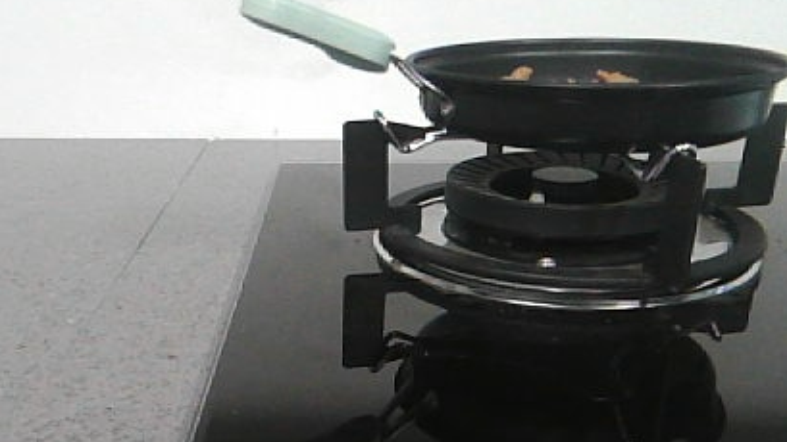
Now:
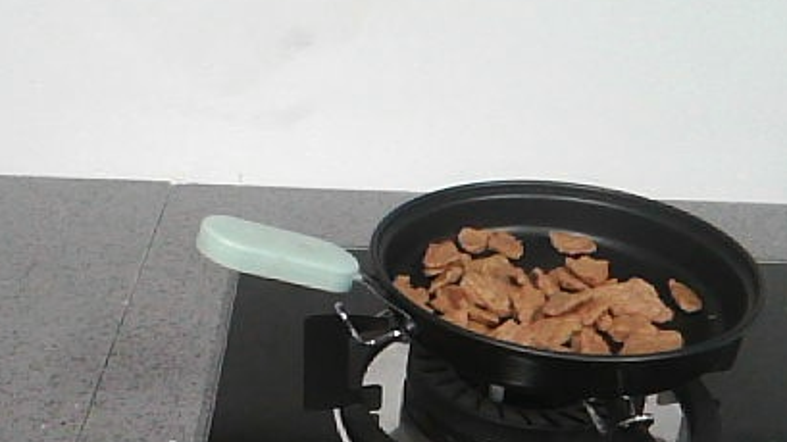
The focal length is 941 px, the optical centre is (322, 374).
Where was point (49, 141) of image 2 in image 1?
[93, 101]
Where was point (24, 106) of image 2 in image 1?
[70, 66]
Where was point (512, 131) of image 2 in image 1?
hidden
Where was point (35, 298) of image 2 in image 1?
[79, 199]
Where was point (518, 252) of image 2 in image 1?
hidden
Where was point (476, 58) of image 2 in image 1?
[497, 0]
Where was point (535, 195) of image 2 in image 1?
[563, 50]
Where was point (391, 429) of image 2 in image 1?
[432, 244]
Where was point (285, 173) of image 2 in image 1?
[318, 126]
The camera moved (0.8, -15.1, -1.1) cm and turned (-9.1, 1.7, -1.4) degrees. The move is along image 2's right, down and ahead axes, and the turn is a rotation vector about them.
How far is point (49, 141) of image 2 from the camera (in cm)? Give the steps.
Match in image 1: (93, 101)
Lens distortion: small
Without the rotation = (93, 101) rotated by (9.1, -1.7, 1.4) degrees = (57, -80)
Disparity in y = -80 - 141 = -221 px
Pixels from centre = -80 - 374 = -454 px
Depth = (focal length × move down - pixels from centre × move ahead) / disparity = (941 × (-15.1) - (-454) × (-1.1)) / (-221) = (-14209.1 - 499.4) / (-221) = -14708.5 / (-221) = 66.6 cm
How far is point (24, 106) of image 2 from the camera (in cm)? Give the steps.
Match in image 1: (70, 66)
Lens distortion: small
Without the rotation = (70, 66) rotated by (9.1, -1.7, 1.4) degrees = (31, -121)
Disparity in y = -121 - 106 = -227 px
Pixels from centre = -121 - 374 = -495 px
Depth = (focal length × move down - pixels from centre × move ahead) / disparity = (941 × (-15.1) - (-495) × (-1.1)) / (-227) = (-14209.1 - 544.5) / (-227) = -14753.6 / (-227) = 65.0 cm
